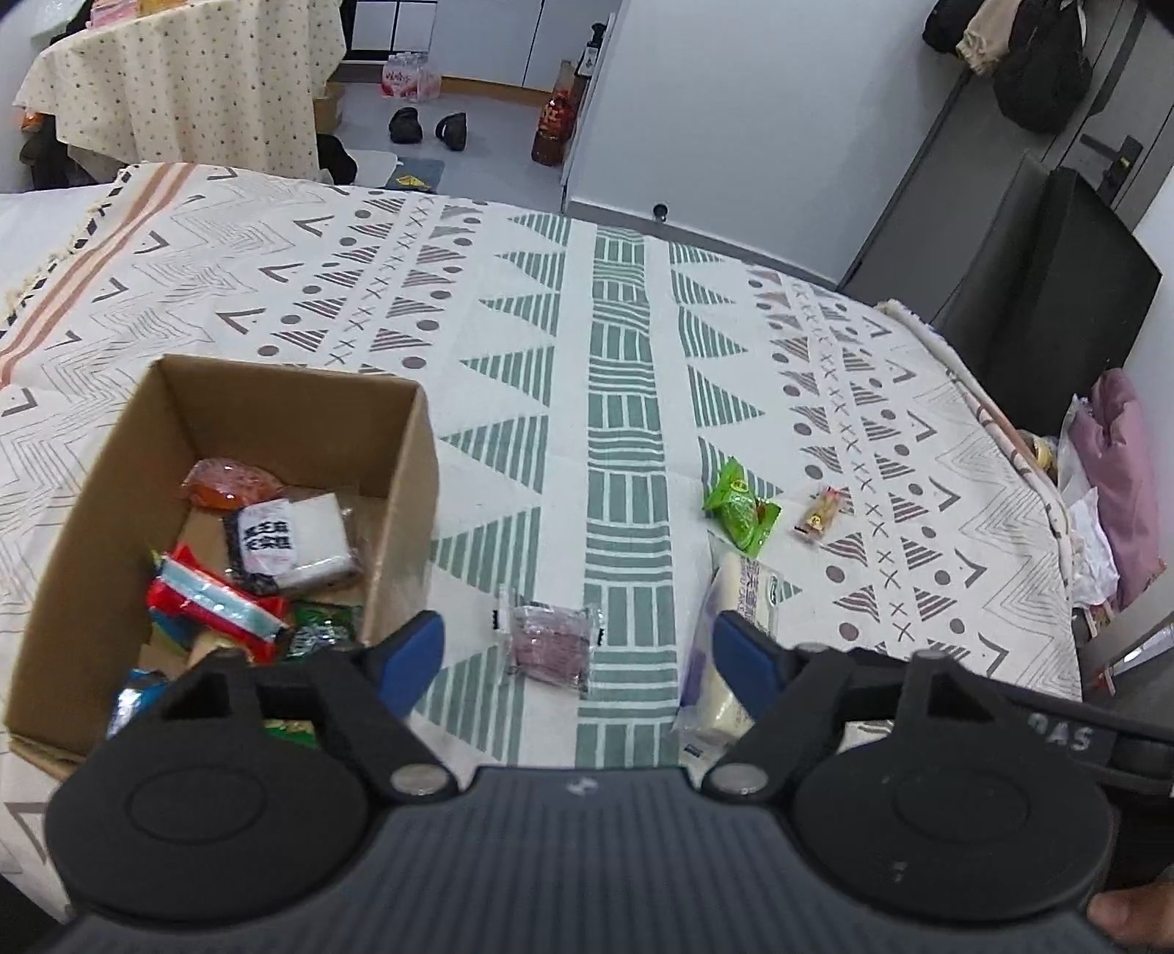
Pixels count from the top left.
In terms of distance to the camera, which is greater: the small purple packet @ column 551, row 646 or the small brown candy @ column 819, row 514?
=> small brown candy
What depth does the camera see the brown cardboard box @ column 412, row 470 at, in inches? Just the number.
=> 8.6
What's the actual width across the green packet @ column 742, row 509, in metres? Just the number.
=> 0.032
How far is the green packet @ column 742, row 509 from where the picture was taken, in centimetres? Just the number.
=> 34.3
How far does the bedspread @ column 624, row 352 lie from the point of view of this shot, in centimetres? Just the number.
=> 44.8
